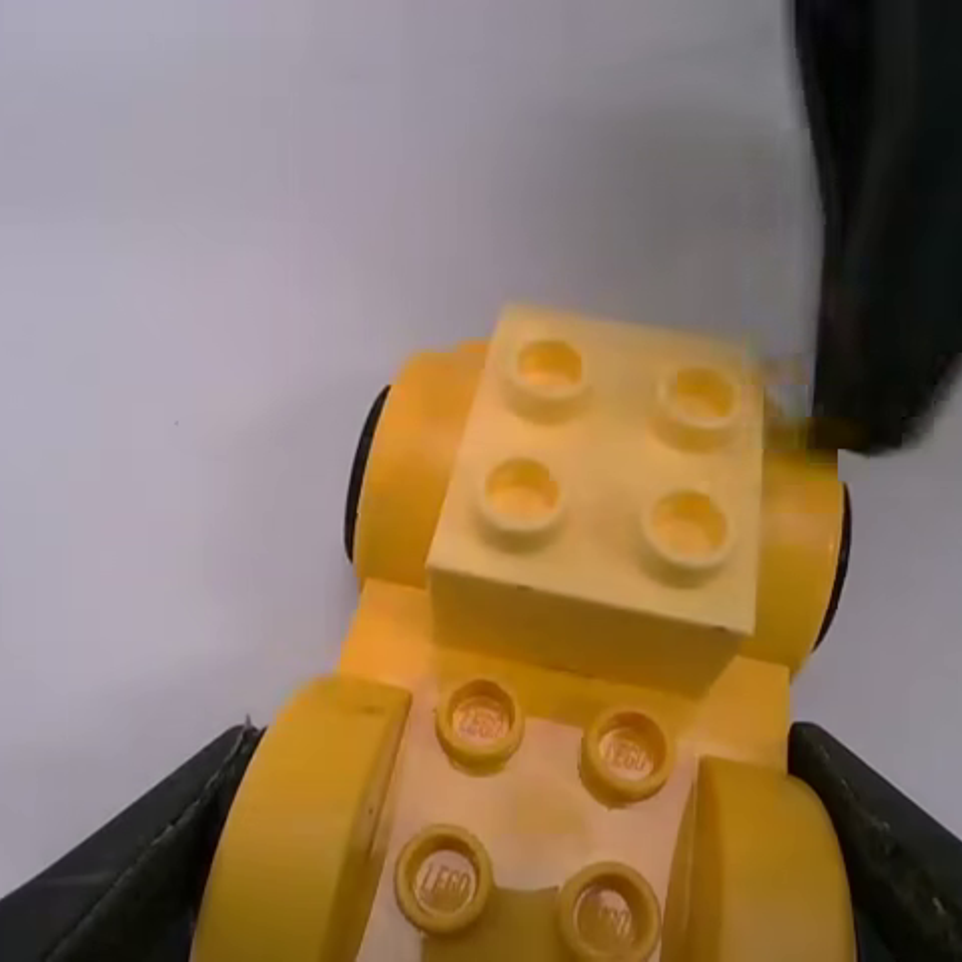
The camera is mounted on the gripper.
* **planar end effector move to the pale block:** 0.9 centimetres to the right, 4.0 centimetres up
